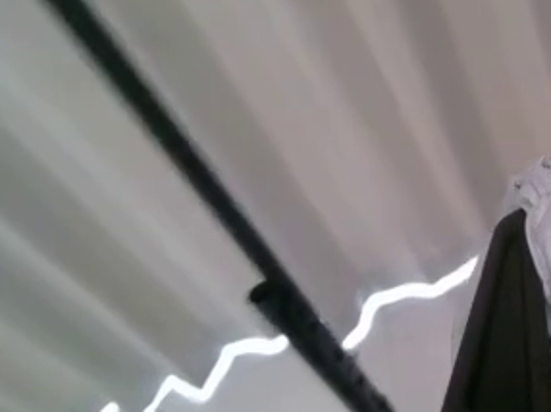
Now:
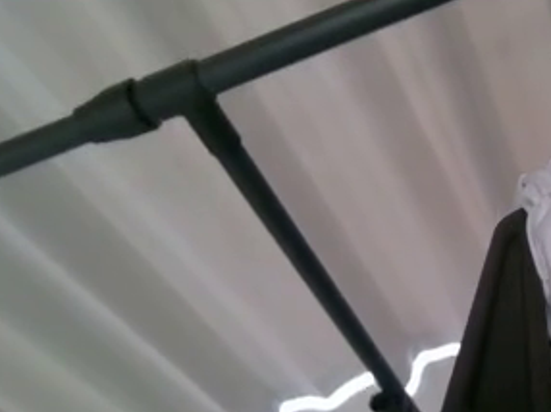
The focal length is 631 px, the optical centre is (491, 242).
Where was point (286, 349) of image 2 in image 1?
[224, 287]
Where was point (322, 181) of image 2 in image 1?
[252, 93]
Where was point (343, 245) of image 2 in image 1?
[281, 169]
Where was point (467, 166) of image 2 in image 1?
[415, 80]
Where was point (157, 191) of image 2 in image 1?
[60, 97]
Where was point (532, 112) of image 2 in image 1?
[486, 18]
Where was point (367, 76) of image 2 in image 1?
out of view
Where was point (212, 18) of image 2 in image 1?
out of view
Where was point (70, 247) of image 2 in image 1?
out of view
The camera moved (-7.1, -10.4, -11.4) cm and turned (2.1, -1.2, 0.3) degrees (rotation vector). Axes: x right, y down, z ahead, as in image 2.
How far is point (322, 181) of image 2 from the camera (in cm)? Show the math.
In image 1: (252, 93)
Lens distortion: small
With the camera's turn undone = (252, 93) rotated by (-2.1, 1.2, -0.3) degrees = (268, 119)
Shift in y = 119 - 181 = -62 px
Pixels from centre = 119 - 242 = -123 px
Depth = (focal length * move down - pixels from centre * move ahead) / shift = (631 * (-10.4) - (-123) * (-11.4)) / (-62) = (-6562.4 - 1402.2) / (-62) = -7964.6 / (-62) = 128.5 cm
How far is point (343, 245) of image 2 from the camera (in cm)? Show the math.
In image 1: (281, 169)
Lens distortion: small
With the camera's turn undone = (281, 169) rotated by (-2.1, 1.2, -0.3) degrees = (296, 194)
Shift in y = 194 - 245 = -51 px
Pixels from centre = 194 - 242 = -48 px
Depth = (focal length * move down - pixels from centre * move ahead) / shift = (631 * (-10.4) - (-48) * (-11.4)) / (-51) = (-6562.4 - 547.2) / (-51) = -7109.6 / (-51) = 139.4 cm
